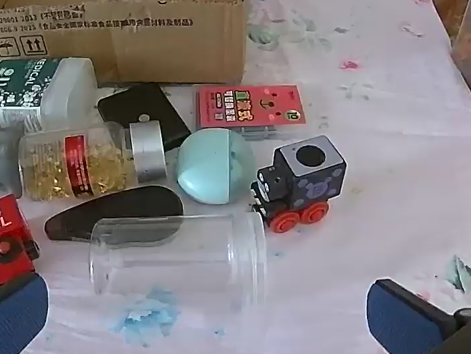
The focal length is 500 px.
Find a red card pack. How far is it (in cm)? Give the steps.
Position in the image: (248, 105)
Edge pixels: (197, 108), (302, 106)
Size in pixels = √((302 - 197)² + (108 - 106)²) = 105 px
Physical size ≈ 7.8 cm
Depth = focal length × physical size / size in pixels = 500 × 7.8 / 105 = 37.1 cm
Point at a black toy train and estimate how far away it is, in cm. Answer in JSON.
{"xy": [298, 185], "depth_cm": 27.4}
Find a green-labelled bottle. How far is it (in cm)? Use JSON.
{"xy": [33, 95], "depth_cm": 32.9}
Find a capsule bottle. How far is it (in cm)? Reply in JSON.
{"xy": [86, 165], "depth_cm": 29.4}
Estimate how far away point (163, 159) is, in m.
0.304
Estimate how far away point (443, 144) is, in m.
0.353
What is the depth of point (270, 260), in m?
0.290
